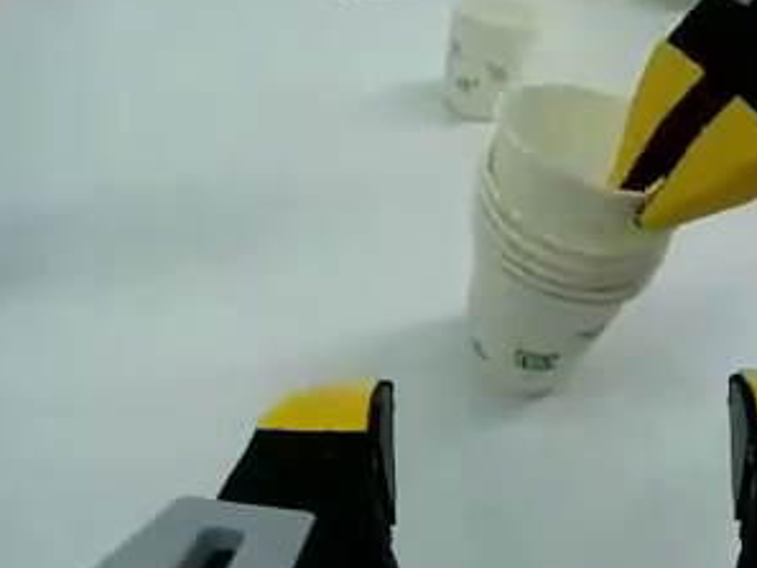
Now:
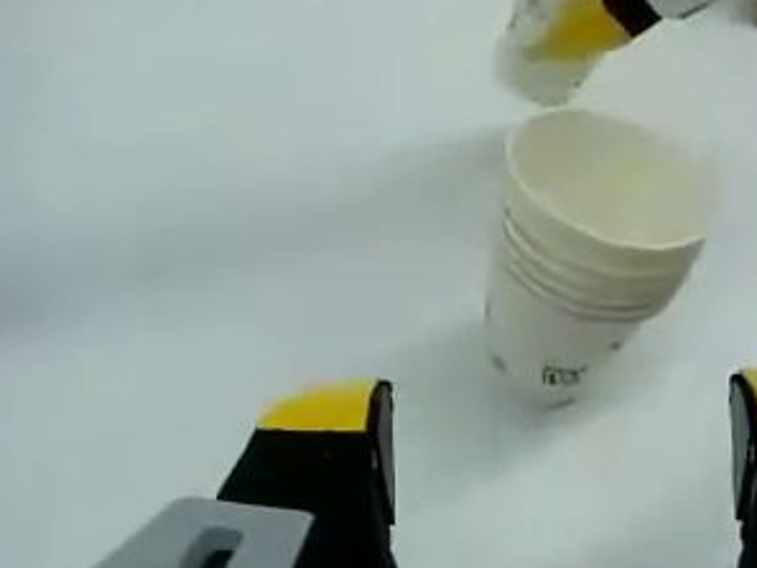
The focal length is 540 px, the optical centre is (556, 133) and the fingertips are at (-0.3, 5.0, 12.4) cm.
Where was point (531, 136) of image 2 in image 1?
[512, 111]
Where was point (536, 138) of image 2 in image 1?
[517, 113]
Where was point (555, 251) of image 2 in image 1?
[535, 229]
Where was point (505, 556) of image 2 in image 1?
[482, 540]
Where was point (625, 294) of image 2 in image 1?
[602, 272]
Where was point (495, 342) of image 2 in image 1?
[475, 328]
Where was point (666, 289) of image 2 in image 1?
[642, 267]
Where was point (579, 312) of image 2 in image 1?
[555, 292]
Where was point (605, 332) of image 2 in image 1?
[582, 315]
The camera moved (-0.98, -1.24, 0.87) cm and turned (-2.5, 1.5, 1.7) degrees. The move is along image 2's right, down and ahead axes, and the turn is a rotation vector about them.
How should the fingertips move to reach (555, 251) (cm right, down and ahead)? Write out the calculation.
Same point in image 1: (535, 229)
Lens distortion: small
With the camera's turn undone = (535, 229) rotated by (2.5, -1.5, -1.7) degrees = (524, 206)
Disparity in y = 206 − 251 = -45 px
Pixels from centre = 206 − 133 = 73 px
Depth = (focal length × move down − pixels from centre × move ahead) / disparity = (540 × (-1.24) − 73 × 0.87) / (-45) = (-669.6 − 63.51) / (-45) = -733.11 / (-45) = 16.3 cm
Right of the camera = (x − centre x) × depth / focal length = (555 − 556) × 16.3 / 540 = 0.0 cm
Down from the camera = (y − centre y) × depth / focal length = (251 − 133) × 16.3 / 540 = 3.6 cm
Offset = (right, down, depth) − fingertips = (0.0, 3.6, 16.3) − (-0.3, 5.0, 12.4) = (0.3, -1.4, 3.9) cm
Between the fingers? no
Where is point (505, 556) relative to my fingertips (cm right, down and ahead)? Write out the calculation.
Same point in image 1: (482, 540)
Lens distortion: too large to triangulate
Depth by eye ≈ 15.8 cm
Right of the camera ≈ -1.9 cm
Down from the camera ≈ 16.1 cm
Offset = (right, down, depth) − fingertips = (-1.9, 16.1, 15.8) − (-0.3, 5.0, 12.4) = (-1.6, 11.1, 3.4) cm
Between the fingers? no
